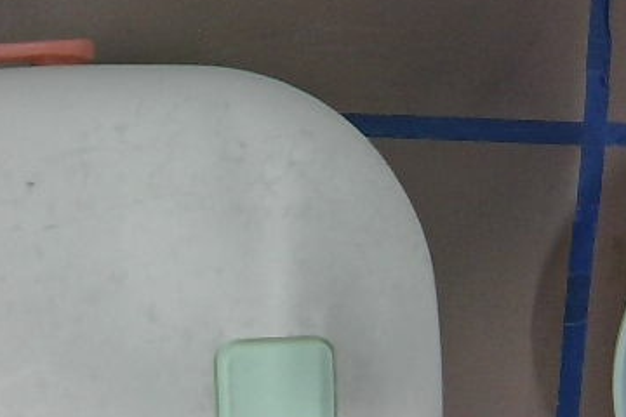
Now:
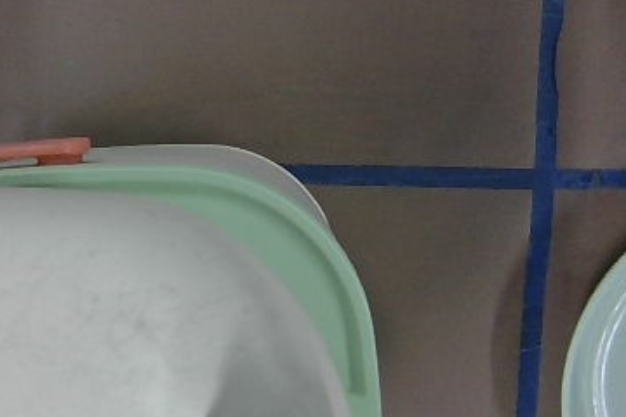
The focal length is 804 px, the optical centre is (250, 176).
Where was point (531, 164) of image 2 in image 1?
[580, 116]
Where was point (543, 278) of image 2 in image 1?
[591, 246]
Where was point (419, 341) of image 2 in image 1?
[451, 314]
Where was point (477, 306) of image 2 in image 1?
[516, 276]
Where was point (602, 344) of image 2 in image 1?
out of view
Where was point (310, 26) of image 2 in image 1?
out of view
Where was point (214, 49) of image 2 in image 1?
out of view
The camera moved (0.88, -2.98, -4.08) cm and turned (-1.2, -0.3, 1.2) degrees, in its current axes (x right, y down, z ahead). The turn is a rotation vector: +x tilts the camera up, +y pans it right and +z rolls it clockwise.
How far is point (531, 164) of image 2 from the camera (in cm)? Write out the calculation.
Same point in image 1: (580, 116)
Lens distortion: small
Without the rotation = (580, 116) rotated by (1.2, 0.3, -1.2) degrees = (584, 92)
Shift in y = 92 - 164 = -72 px
Pixels from centre = 92 - 176 = -84 px
Depth = (focal length * move down - pixels from centre * move ahead) / shift = (804 * (-2.98) - (-84) * (-4.08)) / (-72) = (-2395.92 - 342.72) / (-72) = -2738.64 / (-72) = 38.0 cm
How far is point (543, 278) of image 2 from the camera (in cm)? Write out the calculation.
Same point in image 1: (591, 246)
Lens distortion: small
Without the rotation = (591, 246) rotated by (1.2, 0.3, -1.2) degrees = (597, 222)
Shift in y = 222 - 278 = -56 px
Pixels from centre = 222 - 176 = 46 px
Depth = (focal length * move down - pixels from centre * move ahead) / shift = (804 * (-2.98) - 46 * (-4.08)) / (-56) = (-2395.92 - (-187.68)) / (-56) = -2208.24 / (-56) = 39.4 cm
